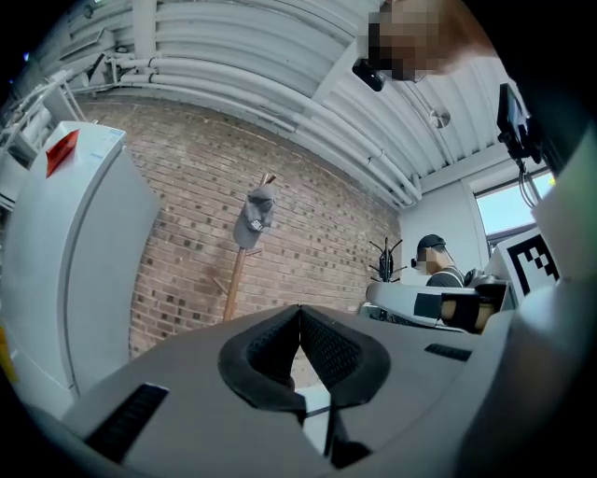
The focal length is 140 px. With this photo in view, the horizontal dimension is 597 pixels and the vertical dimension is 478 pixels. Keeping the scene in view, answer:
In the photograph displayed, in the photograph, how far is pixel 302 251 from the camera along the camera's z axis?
1.073 metres

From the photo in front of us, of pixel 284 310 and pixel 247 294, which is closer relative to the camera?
pixel 284 310

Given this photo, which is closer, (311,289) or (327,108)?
(311,289)

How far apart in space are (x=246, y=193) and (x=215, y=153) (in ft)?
1.395

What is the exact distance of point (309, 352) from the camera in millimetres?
90

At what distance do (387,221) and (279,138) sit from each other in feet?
5.654

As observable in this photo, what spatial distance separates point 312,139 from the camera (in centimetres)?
121.5

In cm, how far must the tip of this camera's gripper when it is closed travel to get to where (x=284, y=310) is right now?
2.1

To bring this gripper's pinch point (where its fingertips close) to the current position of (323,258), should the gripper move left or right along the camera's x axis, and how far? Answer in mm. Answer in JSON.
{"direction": "right", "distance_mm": 199}

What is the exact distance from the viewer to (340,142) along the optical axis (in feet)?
3.811

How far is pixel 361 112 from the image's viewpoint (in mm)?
1105

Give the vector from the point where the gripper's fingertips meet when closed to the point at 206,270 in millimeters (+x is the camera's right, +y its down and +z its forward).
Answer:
(-558, 141, 639)

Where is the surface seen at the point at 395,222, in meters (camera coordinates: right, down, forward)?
(1.476, -0.233, 1.899)

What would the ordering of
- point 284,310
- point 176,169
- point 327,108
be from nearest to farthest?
point 284,310, point 176,169, point 327,108

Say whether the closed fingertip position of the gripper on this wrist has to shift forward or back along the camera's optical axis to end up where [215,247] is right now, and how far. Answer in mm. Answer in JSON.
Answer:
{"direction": "forward", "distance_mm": 687}

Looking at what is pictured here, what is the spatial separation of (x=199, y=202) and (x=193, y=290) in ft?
1.829

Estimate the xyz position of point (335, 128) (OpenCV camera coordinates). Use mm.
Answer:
(378, -1119, 1200)

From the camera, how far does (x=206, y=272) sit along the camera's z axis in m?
0.747

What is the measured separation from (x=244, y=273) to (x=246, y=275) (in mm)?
22

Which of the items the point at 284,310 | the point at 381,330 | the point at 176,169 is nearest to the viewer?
the point at 381,330

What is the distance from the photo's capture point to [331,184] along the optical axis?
1.389 meters

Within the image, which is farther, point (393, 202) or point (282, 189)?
point (393, 202)

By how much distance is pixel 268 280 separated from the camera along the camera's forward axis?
2.985ft

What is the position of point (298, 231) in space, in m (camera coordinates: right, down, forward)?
(0.005, -0.046, 1.094)

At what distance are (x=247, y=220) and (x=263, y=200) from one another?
0.100 metres

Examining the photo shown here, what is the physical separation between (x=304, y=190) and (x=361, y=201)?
2.596 feet

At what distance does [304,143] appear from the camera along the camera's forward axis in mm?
1304
